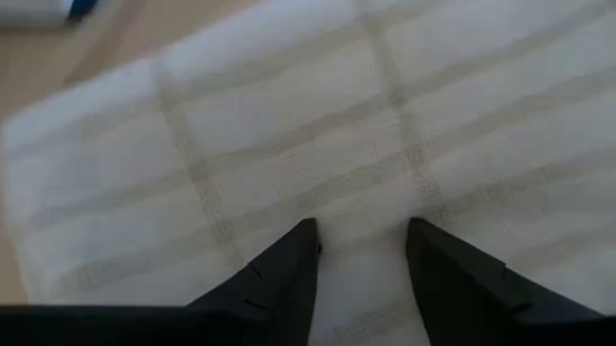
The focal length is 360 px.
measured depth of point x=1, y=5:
17.3 cm
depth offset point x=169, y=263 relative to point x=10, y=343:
9.4 cm
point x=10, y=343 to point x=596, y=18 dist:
16.9 cm
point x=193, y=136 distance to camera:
14.1 cm
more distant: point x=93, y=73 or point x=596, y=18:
point x=93, y=73
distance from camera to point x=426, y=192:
12.0 cm
